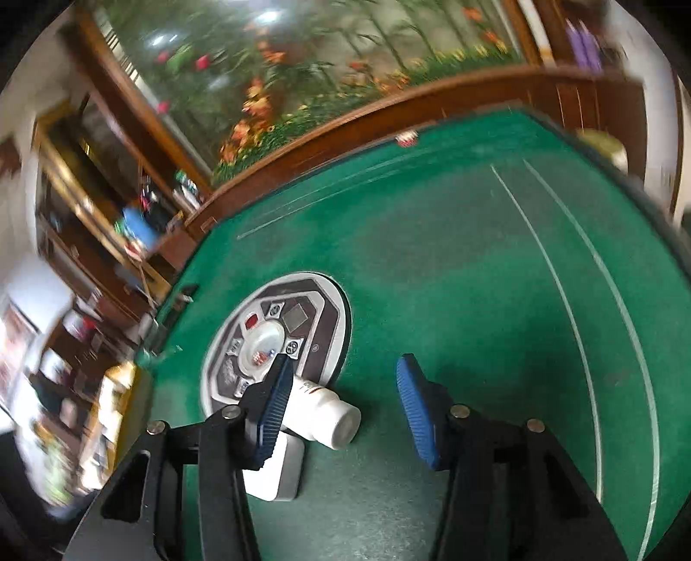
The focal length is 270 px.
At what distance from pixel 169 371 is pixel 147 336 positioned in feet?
0.53

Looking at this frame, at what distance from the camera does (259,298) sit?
311mm

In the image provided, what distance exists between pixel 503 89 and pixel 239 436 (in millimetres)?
1265

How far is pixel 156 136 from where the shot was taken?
3.336ft

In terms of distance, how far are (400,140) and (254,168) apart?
1.00 meters

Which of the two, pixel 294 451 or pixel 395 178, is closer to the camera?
pixel 294 451

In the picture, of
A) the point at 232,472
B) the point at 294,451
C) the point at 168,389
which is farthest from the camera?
the point at 168,389

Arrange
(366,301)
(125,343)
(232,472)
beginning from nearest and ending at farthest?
(232,472) → (366,301) → (125,343)

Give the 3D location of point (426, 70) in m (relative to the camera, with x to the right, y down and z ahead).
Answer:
(0.340, -0.913, 0.780)

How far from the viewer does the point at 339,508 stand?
0.12 metres

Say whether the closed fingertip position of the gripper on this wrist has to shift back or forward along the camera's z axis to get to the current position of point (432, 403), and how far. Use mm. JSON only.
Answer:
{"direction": "back", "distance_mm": 48}

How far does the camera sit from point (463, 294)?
0.598 ft

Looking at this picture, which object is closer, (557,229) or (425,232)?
(557,229)

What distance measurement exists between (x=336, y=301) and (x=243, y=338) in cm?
11.8

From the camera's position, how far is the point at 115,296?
100.54 inches

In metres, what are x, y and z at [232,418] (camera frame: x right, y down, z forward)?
(-0.035, 0.040, 0.071)

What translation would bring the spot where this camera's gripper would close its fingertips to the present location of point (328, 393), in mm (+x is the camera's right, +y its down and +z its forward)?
(-11, 25, 21)

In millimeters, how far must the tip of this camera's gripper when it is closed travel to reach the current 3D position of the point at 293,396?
52

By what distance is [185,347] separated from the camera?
33.6 centimetres

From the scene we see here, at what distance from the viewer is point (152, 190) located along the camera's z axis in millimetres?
1421

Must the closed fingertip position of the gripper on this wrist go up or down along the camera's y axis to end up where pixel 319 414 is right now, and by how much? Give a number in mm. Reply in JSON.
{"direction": "down", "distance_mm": 35}

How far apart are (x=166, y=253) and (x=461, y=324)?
6.176ft

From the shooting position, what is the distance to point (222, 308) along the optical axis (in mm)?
349

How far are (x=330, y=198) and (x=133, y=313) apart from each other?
372.7cm

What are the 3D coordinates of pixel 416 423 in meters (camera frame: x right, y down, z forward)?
(0.025, 0.047, 0.083)

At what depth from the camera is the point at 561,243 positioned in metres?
0.16
